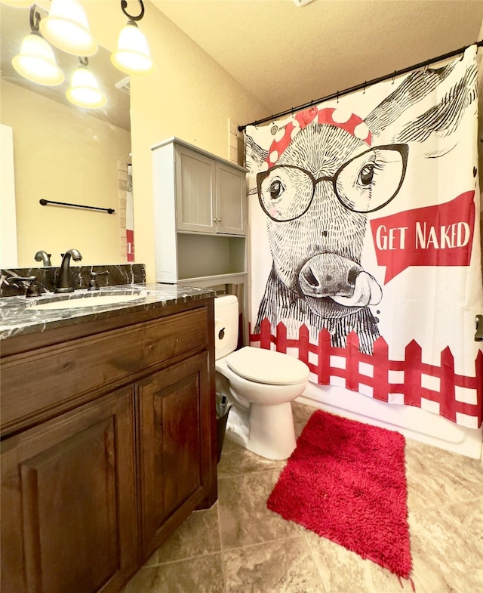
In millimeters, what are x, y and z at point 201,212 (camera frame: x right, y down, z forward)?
(-247, -513, 1664)

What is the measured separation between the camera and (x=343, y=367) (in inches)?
69.3

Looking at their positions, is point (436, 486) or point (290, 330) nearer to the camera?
point (436, 486)

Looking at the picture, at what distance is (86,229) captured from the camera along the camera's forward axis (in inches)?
50.0

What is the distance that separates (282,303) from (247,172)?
39.5 inches

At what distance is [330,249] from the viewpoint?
1.73m

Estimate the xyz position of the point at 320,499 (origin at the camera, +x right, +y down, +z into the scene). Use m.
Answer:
(0.34, 0.88, 1.18)

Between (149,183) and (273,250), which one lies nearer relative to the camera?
(149,183)

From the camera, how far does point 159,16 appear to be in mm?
1521

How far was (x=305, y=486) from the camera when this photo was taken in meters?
1.25

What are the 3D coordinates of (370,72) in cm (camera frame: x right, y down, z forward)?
(95, -164, 199)

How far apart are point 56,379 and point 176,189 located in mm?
1172

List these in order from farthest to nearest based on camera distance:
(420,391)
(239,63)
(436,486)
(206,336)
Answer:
(239,63), (420,391), (436,486), (206,336)

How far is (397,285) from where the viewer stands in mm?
1542

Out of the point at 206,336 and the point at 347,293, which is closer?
the point at 206,336

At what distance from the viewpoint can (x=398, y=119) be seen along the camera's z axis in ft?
4.81

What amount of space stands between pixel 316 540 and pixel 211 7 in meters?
2.58

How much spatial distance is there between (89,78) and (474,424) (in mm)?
2454

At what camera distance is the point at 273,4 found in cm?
147

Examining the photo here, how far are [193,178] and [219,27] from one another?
3.00ft

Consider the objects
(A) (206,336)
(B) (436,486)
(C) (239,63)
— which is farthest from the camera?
(C) (239,63)

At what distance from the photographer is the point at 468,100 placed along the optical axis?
1275mm

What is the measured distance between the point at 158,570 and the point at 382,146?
7.06ft
